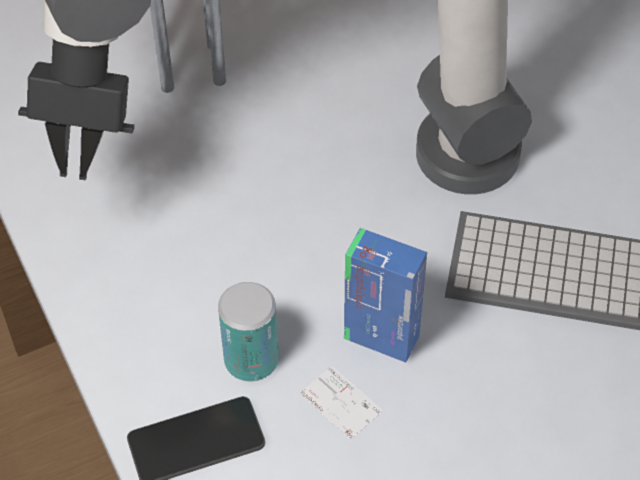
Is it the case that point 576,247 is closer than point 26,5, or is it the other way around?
point 576,247

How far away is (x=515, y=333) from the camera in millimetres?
1738

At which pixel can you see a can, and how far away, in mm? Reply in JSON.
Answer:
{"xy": [248, 331], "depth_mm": 1606}

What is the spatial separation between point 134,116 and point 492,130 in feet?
1.635

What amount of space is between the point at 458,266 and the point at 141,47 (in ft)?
1.899

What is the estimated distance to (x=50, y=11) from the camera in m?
1.429

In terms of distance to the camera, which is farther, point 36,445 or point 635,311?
point 36,445

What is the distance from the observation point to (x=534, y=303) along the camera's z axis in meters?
1.747

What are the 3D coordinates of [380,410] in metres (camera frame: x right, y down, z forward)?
(0.071, 0.200, 1.676)

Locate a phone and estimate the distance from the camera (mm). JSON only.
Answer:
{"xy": [196, 440], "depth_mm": 1645}

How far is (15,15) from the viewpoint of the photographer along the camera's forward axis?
2.061 meters

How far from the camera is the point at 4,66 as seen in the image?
2.002 m

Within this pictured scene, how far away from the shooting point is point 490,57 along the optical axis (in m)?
1.692

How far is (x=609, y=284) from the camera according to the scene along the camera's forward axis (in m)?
1.763

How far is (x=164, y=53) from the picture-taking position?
6.264 ft

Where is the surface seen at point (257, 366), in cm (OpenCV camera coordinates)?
(-7.3, 14.8, 167.0)

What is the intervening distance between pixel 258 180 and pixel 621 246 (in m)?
0.476

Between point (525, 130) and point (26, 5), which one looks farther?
point (26, 5)

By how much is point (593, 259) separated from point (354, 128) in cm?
37.4
